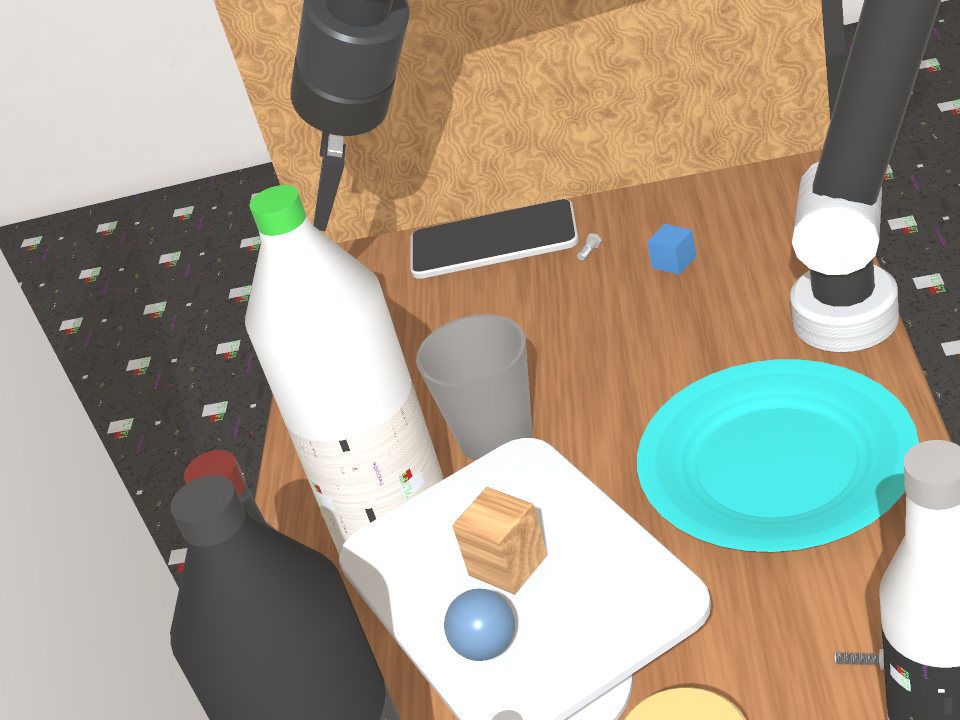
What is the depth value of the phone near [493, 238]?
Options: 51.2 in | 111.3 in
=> 51.2 in
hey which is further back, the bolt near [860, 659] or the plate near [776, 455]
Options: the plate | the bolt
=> the plate
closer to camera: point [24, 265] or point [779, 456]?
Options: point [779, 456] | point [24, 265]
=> point [779, 456]
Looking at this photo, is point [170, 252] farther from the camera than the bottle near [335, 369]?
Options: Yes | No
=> Yes
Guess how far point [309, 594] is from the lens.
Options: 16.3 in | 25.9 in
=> 25.9 in
